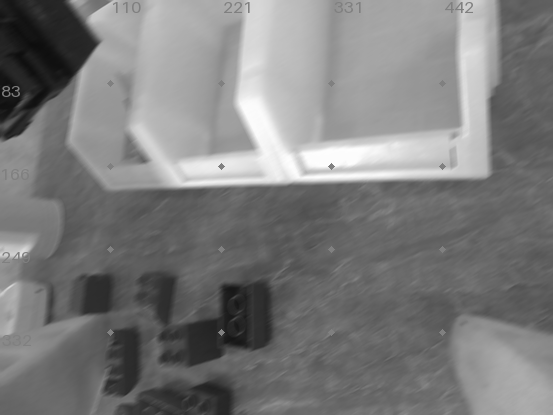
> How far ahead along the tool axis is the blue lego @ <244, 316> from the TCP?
In the pointing direction, the distance still to close between the jaws and the blue lego @ <244, 316> is 125 mm.
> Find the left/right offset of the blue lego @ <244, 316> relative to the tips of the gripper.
Lining my fingers up with the blue lego @ <244, 316> takes a sideways move of 28 mm left.
